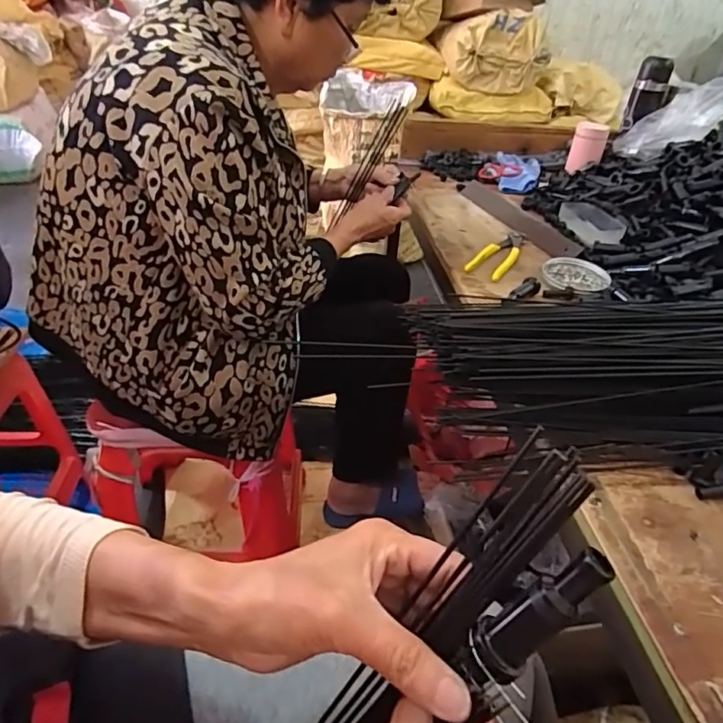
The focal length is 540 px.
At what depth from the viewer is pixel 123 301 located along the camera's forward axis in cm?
71.2

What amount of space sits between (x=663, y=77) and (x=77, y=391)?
5.074 ft

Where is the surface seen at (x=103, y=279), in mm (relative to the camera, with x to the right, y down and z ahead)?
(-341, -110, 704)

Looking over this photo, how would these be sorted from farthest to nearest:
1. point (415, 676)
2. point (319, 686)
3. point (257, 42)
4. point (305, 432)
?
1. point (305, 432)
2. point (257, 42)
3. point (319, 686)
4. point (415, 676)

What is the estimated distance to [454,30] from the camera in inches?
73.23

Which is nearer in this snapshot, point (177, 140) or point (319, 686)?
point (319, 686)

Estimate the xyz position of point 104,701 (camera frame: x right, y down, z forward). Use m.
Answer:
(-0.188, 0.248, 0.408)

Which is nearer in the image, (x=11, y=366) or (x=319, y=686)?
(x=319, y=686)

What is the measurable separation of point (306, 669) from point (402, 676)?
20.6 centimetres

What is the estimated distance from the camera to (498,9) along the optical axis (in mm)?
1824

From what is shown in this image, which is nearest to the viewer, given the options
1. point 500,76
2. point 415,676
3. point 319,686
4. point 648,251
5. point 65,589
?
point 415,676

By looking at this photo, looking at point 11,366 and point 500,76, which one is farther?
point 500,76

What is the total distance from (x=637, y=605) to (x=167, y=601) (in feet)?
1.005

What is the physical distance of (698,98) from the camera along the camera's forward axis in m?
0.990

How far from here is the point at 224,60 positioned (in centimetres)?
59.6

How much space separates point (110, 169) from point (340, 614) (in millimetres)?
591

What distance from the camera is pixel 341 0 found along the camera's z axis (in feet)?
2.131

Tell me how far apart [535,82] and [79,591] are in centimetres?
213.6

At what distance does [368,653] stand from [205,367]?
1.897ft

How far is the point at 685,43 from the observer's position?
225.0 cm

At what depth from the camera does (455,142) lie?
114.0 cm

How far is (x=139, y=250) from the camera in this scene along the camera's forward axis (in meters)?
0.677

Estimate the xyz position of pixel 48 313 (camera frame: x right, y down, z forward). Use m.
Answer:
(-0.471, -0.073, 0.802)
